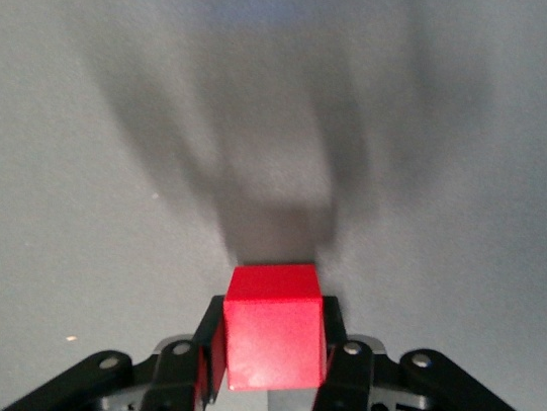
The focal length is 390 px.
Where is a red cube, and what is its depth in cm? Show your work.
Position in the image: (273, 305)
Edge pixels: (271, 265), (277, 388)
Size in the image = √((277 - 271)² + (388 - 265)²) = 123 px
True size ≈ 4.6 cm
Depth = focal length · true size / size in the image = 390 · 4.6 / 123 = 14.6 cm
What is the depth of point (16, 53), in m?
0.13
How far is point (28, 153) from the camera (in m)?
0.15
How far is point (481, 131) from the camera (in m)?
0.15
